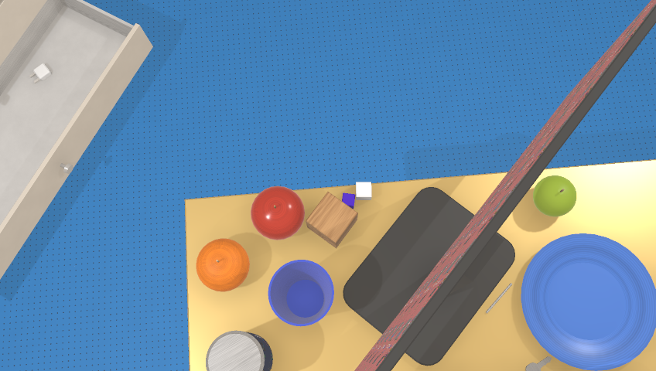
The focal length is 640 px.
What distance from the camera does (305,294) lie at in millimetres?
923

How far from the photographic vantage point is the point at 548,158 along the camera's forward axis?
1.513ft

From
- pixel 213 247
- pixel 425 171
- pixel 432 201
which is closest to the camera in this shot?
pixel 213 247

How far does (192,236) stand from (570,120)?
62.7 centimetres

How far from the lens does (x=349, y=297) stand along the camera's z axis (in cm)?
91.5

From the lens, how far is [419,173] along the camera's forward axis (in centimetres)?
185.6

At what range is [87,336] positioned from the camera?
69.28 inches

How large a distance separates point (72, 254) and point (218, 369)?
1179 millimetres

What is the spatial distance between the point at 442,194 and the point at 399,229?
0.08 m

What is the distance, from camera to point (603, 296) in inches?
35.96

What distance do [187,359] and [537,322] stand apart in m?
1.11

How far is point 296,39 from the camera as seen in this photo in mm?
1971

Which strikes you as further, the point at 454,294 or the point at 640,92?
the point at 640,92

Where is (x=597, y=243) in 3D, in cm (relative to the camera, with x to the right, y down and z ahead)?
(38.8, 8.3, 92.3)

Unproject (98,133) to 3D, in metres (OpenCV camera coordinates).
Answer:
(-0.683, -0.155, 1.908)

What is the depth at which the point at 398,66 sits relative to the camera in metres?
1.94

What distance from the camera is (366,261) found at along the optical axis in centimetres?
92.7

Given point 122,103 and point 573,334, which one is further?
point 122,103

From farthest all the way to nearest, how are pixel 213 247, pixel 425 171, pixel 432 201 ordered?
pixel 425 171
pixel 432 201
pixel 213 247

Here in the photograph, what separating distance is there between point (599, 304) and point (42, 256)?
1501 millimetres

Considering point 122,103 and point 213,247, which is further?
point 122,103

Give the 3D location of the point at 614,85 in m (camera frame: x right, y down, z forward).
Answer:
(0.855, -0.299, 1.911)

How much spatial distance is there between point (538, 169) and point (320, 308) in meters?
0.52
